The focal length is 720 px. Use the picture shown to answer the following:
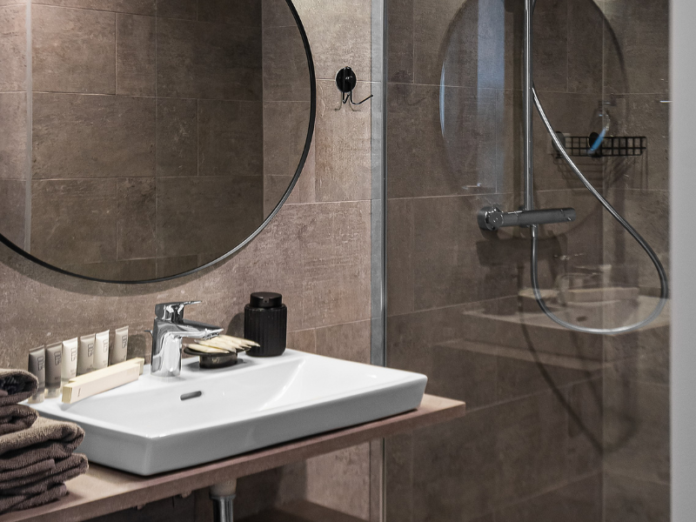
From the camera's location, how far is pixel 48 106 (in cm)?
141

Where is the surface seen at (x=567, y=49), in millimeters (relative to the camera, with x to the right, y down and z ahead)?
(482, -465, 1570)

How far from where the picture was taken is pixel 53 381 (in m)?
1.31

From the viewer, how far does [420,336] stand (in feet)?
6.63

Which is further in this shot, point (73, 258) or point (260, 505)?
point (260, 505)

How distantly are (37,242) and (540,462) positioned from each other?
1.22 m

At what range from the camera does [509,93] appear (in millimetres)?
1725

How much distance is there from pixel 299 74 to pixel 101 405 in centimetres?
98

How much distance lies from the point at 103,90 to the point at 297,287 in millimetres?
706

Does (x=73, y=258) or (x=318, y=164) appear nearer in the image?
(x=73, y=258)

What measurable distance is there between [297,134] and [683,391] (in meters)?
1.71

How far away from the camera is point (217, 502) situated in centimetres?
147

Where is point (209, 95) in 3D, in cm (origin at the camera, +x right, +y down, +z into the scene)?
(-32, -39, 167)

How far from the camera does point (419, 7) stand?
1.96 m

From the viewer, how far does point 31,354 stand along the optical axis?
4.25ft

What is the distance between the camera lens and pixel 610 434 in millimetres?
1550

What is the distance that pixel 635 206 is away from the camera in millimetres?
1460

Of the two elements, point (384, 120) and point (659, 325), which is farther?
point (384, 120)

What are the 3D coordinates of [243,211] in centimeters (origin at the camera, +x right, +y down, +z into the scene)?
(-26, -12, 176)

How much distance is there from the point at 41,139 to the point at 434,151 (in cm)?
100

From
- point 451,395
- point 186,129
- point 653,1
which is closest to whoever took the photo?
point 653,1

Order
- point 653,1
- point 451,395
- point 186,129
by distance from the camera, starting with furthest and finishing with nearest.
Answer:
1. point 451,395
2. point 186,129
3. point 653,1

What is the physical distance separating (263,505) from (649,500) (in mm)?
939
